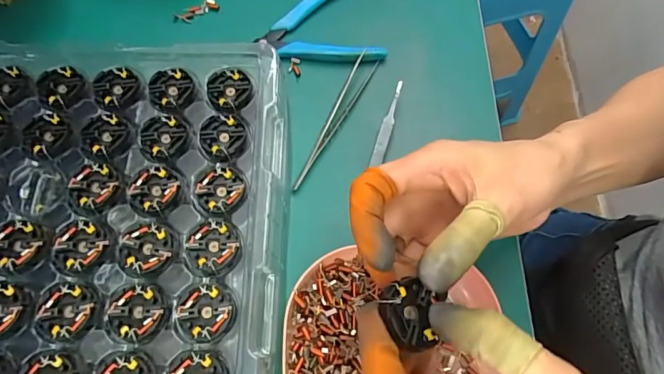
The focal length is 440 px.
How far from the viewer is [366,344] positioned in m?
0.182

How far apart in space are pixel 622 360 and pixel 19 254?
1.304ft

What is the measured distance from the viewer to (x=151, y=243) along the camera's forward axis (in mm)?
274

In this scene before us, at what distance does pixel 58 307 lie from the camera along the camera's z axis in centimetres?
25.5

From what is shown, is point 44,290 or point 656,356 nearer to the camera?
point 44,290

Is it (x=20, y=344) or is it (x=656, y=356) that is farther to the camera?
(x=656, y=356)

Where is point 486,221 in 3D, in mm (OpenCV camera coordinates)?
(72, 16, 206)

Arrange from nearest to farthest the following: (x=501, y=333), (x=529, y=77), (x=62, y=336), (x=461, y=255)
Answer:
(x=501, y=333)
(x=461, y=255)
(x=62, y=336)
(x=529, y=77)

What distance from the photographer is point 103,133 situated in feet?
0.994

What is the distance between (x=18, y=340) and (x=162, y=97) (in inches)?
6.80

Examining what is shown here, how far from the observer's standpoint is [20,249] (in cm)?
27.1

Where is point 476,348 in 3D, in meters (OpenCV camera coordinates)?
(0.057, 0.064, 0.175)

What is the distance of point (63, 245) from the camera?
269mm

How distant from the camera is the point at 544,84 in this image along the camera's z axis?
1.269m

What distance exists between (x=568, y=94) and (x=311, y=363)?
4.127 feet

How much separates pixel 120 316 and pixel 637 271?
35.4 cm

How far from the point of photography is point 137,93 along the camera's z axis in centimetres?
31.0

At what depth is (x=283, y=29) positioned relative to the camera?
387 millimetres

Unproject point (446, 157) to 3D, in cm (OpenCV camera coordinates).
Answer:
(5.8, -1.5, 22.4)

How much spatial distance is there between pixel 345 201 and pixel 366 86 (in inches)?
3.96

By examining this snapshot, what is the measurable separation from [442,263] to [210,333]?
0.137 meters

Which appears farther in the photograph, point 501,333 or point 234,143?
point 234,143

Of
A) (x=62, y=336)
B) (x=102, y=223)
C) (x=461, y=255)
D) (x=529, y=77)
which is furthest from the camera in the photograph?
(x=529, y=77)
